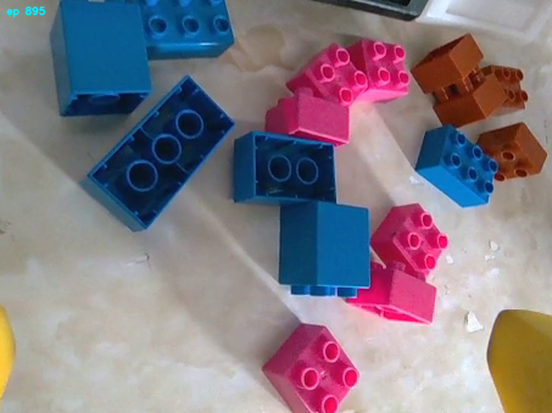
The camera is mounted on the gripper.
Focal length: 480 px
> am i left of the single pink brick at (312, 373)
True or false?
true
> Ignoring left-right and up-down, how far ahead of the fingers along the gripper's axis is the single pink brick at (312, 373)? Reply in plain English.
The axial distance from the jaws to the single pink brick at (312, 373) is 7.9 cm.
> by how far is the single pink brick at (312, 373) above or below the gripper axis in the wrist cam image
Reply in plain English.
The up/down move of the end effector in its own frame that lines it up with the single pink brick at (312, 373) is 10.7 cm down.
